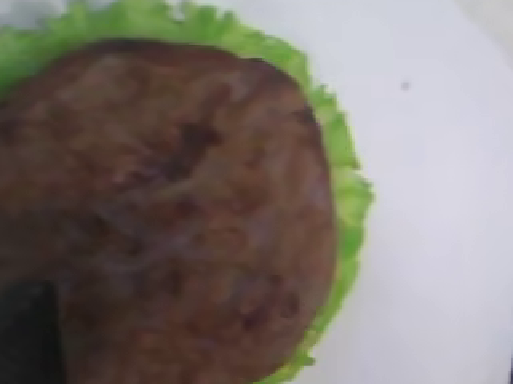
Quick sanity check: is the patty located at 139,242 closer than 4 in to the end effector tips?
Yes
